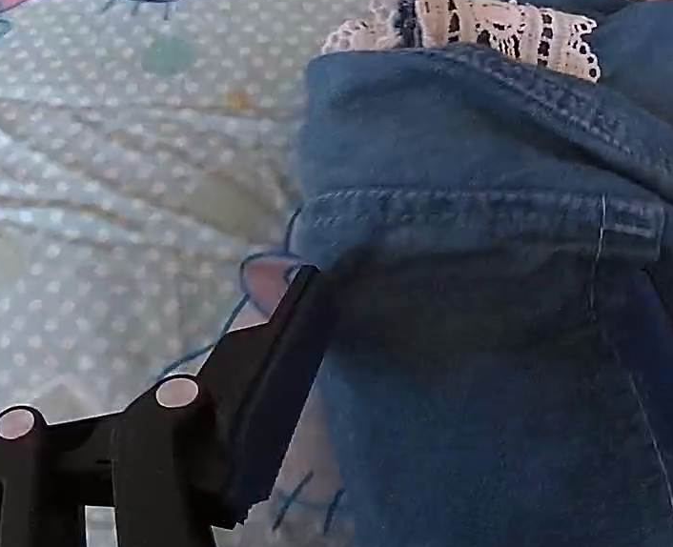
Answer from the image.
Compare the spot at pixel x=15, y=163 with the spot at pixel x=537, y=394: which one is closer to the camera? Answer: The spot at pixel x=537, y=394.
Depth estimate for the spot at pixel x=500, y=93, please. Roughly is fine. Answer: 0.12 m.
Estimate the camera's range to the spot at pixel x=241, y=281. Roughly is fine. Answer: 0.15 m.
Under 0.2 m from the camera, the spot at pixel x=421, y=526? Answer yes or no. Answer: Yes.
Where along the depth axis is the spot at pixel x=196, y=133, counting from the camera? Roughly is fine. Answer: 0.16 m.
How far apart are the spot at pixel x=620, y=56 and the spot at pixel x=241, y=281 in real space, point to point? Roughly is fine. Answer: 0.13 m.
